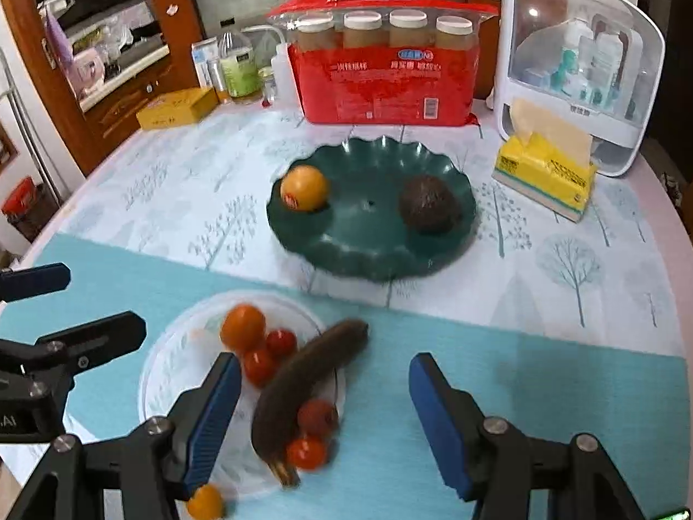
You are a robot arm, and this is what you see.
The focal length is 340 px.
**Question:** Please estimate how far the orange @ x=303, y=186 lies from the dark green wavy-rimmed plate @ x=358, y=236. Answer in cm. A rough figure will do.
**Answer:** Just about 8 centimetres.

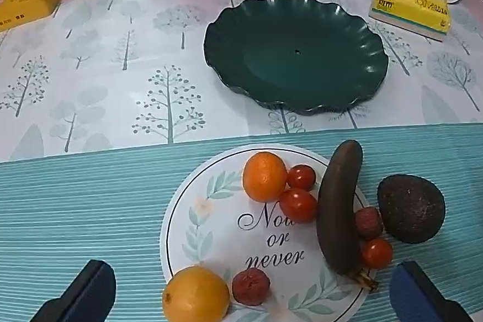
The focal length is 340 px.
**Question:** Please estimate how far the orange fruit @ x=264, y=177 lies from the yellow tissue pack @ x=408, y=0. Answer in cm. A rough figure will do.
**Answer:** Just about 39 centimetres.

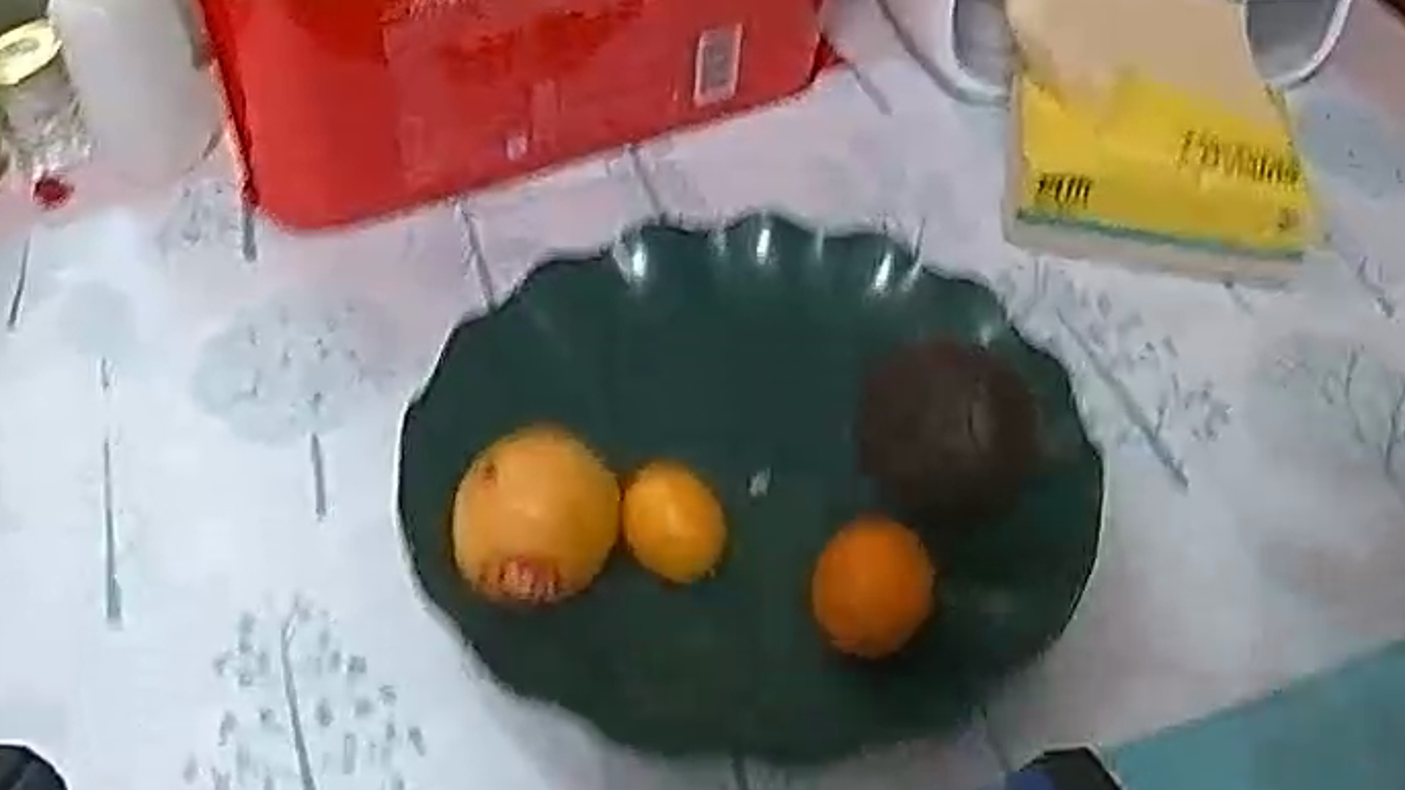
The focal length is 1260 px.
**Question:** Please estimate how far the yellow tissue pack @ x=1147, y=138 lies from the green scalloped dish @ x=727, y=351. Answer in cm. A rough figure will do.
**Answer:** Just about 20 centimetres.

